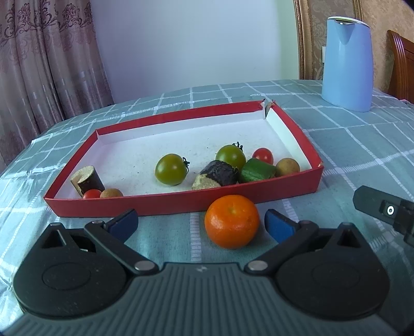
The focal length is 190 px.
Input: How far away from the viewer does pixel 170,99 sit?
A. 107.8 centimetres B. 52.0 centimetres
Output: B
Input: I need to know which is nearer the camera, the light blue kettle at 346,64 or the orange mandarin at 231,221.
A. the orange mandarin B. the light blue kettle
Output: A
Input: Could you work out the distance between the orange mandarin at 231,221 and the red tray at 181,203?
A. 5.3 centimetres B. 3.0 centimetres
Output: A
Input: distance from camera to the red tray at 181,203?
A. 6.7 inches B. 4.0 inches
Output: A
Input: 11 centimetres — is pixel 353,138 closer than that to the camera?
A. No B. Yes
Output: A
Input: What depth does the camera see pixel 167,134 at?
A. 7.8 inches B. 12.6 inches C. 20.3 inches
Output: B
